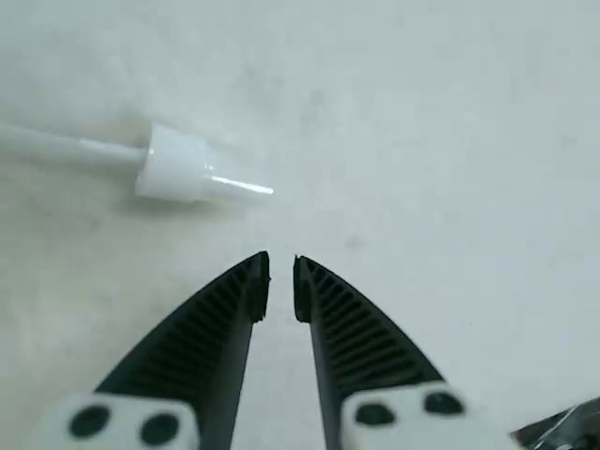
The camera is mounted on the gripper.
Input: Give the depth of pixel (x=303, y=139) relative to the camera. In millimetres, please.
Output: 193 millimetres or so.
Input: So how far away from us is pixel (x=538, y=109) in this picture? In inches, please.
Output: Pixel (x=538, y=109) sits about 9 inches away.
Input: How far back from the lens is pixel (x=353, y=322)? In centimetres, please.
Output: It's roughly 11 centimetres from the lens.
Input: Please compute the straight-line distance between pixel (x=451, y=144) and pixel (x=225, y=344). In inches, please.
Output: approx 7 inches
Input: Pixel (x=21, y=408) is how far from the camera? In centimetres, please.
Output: Its depth is about 18 centimetres.
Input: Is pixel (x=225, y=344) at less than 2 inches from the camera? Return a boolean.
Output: False
